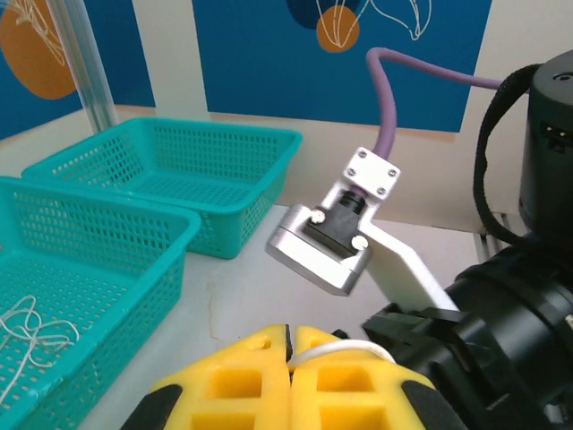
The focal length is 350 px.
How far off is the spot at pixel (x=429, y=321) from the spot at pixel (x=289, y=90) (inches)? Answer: 19.6 inches
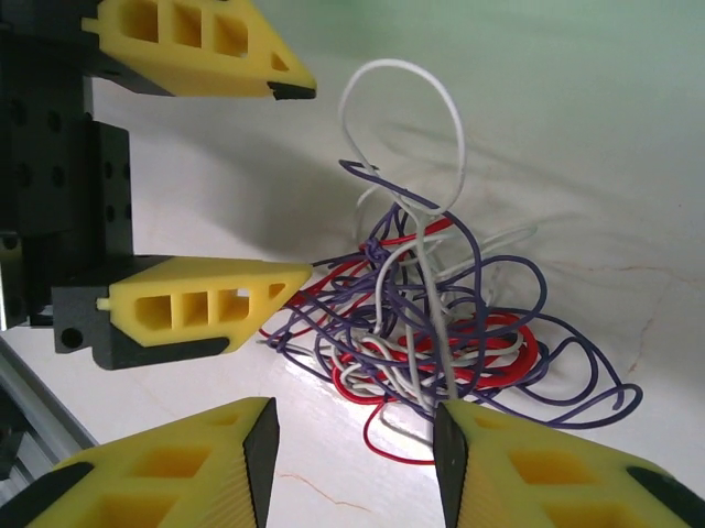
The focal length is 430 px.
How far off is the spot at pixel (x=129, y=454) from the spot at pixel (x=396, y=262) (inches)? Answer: 4.6 inches
